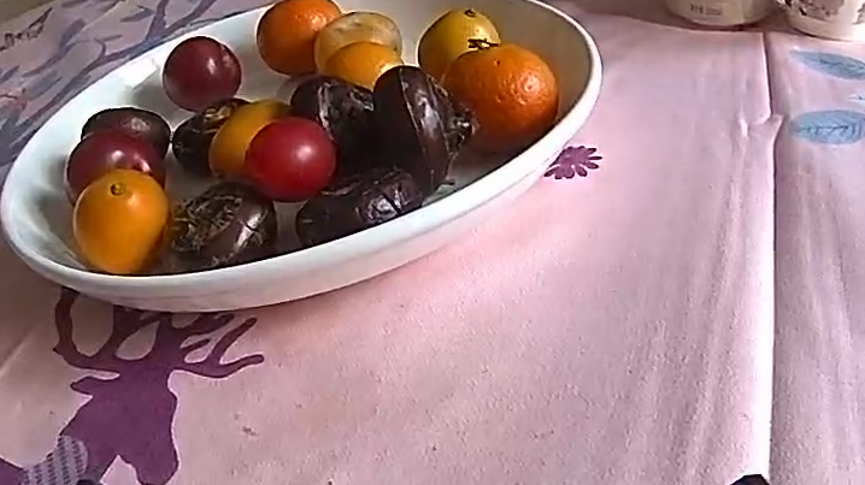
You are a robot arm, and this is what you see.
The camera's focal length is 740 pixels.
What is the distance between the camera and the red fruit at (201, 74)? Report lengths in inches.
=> 13.6
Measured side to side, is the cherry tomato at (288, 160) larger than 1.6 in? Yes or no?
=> No
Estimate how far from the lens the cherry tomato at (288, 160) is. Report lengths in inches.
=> 9.4
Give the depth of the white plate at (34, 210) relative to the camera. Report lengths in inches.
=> 10.9
